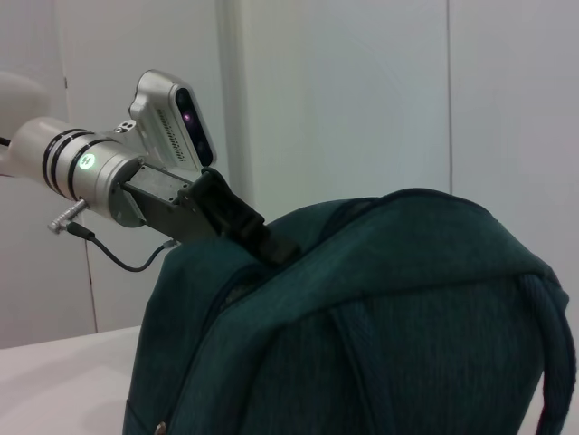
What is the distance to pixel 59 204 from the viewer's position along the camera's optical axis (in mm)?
1402

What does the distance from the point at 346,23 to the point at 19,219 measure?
1.006 meters

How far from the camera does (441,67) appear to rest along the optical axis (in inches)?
23.81

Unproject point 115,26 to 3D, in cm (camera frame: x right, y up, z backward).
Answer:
(-43.3, 46.1, -132.8)

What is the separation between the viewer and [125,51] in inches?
52.98

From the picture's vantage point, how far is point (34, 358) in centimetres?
62.4

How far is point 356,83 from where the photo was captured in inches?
31.20

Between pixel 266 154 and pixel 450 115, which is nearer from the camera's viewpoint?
pixel 450 115

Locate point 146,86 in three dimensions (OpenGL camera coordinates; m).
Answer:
(-0.137, 0.121, -0.505)

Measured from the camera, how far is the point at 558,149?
1.547ft

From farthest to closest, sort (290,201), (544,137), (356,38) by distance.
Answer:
(290,201)
(356,38)
(544,137)

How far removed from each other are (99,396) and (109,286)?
1003mm

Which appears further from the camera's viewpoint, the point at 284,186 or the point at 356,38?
the point at 284,186

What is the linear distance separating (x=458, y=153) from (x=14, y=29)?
114.3 centimetres

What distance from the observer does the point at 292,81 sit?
1.022 meters

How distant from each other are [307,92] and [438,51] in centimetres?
38.7

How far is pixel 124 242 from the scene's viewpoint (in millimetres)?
1450
